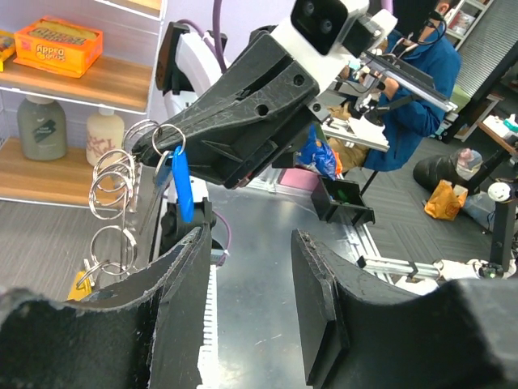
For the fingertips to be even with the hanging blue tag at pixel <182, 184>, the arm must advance 3.9 centimetres.
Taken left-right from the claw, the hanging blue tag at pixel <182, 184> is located 4.0 centimetres to the left.
